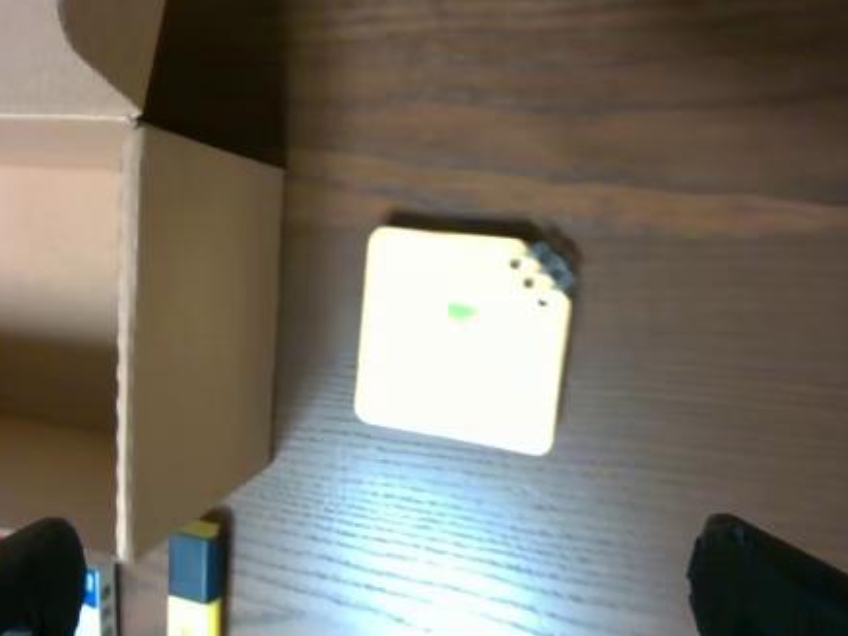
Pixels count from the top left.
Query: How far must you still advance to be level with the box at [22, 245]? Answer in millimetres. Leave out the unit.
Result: 230
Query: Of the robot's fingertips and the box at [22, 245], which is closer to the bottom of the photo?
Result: the robot's fingertips
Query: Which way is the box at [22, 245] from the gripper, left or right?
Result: left
